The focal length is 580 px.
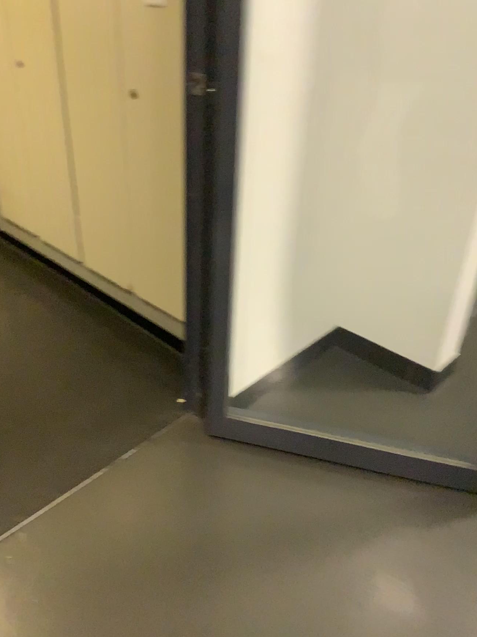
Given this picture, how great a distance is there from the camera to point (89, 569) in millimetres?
1529

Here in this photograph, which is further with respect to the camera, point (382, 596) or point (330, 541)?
point (330, 541)

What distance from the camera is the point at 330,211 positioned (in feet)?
7.12

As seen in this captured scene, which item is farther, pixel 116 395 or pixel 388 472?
pixel 116 395

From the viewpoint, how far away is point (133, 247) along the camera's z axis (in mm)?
2196

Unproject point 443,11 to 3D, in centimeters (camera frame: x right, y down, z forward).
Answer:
(60, -90, 169)

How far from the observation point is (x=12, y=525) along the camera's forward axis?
163 cm

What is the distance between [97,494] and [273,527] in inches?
20.6

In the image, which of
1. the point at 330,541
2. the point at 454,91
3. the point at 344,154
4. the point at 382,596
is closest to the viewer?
the point at 382,596

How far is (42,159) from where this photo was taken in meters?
2.43

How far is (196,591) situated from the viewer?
149 cm

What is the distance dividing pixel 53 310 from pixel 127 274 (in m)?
0.50

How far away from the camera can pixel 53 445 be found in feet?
6.21

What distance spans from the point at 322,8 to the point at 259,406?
1275mm

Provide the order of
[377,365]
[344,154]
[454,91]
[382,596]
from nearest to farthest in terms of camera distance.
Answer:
[382,596], [454,91], [344,154], [377,365]

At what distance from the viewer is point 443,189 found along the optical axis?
6.22 ft

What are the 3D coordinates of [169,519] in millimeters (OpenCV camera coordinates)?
(-199, 573, 1674)

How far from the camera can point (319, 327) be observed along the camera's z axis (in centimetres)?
239

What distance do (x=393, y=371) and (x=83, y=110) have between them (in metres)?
1.54

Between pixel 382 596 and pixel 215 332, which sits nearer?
pixel 382 596

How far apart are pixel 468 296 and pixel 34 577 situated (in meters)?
1.97

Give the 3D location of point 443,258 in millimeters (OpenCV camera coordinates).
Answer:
(697, -204, 1985)

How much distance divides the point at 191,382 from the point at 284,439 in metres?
0.36
